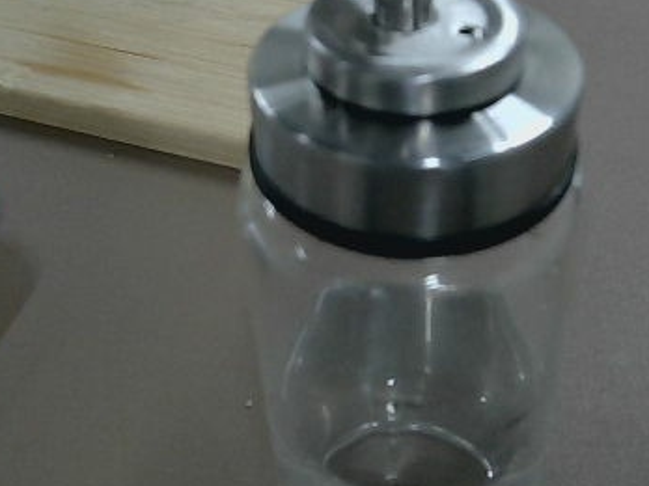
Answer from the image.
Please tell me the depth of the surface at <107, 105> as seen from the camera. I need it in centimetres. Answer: Roughly 36.8 centimetres from the viewpoint.
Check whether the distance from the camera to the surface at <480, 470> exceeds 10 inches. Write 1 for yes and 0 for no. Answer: 0
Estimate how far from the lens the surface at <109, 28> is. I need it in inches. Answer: Estimated at 16.1 inches.
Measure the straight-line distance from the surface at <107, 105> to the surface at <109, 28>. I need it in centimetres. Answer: About 6.1 centimetres, straight-line.
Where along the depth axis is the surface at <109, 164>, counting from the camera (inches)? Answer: 14.4 inches from the camera.
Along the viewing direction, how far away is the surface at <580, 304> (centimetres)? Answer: I'd say 30.3 centimetres.
